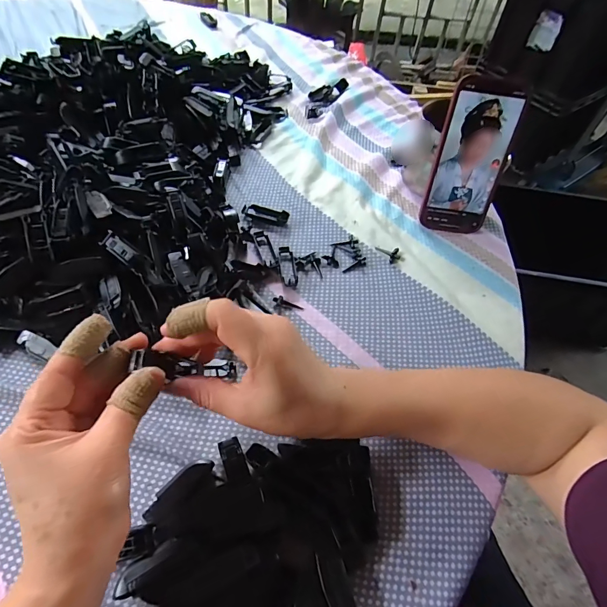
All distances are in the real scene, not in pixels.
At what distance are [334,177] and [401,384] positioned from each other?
1.043 feet

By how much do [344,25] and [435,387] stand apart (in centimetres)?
244.3

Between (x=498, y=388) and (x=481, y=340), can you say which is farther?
(x=481, y=340)

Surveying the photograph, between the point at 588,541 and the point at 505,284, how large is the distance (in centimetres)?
26.2

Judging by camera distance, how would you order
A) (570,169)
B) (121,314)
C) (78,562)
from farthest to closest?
(570,169), (121,314), (78,562)

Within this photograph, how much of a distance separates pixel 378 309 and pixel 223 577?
26.0cm

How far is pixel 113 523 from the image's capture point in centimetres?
19.3

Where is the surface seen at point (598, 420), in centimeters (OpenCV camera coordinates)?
(20.8, 8.2, 27.0)

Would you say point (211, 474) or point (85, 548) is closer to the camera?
point (85, 548)

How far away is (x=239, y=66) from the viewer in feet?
1.96

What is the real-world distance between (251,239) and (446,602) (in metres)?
0.36

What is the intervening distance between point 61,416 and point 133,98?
400 mm

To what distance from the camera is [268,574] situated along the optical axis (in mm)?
249

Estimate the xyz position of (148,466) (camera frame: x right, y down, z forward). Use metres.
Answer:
(-0.119, 0.126, 0.295)

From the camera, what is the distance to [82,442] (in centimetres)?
19.7

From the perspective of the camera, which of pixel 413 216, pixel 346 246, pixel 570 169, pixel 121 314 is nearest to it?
pixel 121 314

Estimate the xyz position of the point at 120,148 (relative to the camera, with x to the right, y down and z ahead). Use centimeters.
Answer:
(-20.4, -17.3, 42.8)

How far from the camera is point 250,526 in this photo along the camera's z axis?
0.26 metres

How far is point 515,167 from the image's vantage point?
1.69m

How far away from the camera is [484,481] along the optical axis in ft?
1.01

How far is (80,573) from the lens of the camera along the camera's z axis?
18.1 centimetres

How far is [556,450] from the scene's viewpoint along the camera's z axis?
0.868 feet

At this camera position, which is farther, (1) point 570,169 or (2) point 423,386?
(1) point 570,169
